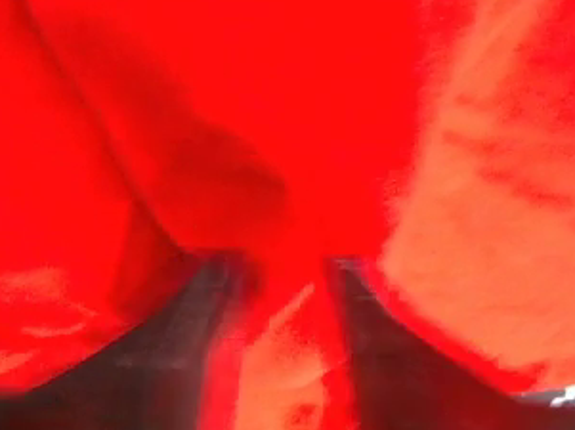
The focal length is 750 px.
How far does the camera sit from the point at [327, 92]? Answer in a sentence.
=> It's roughly 0.165 m from the lens.
how far behind the point at [170, 365], depth-wise, is the point at [360, 161]? Tell me briefly.
=> Just about 0.088 m.
What's the camera depth reading for the point at [115, 65]? Answer in a sentence.
=> The point at [115, 65] sits about 0.140 m away.
Determine whether the point at [298, 165] or the point at [532, 106] is closer to the camera. Answer in a sentence.
=> Pretty sure it's the point at [298, 165].
Measure the straight-line distance from the point at [170, 365] to the point at [298, 165]. Tell me briefly.
=> Approximately 0.087 m.
I'm checking: the point at [560, 385] further than 0.6 m from the camera?
=> no
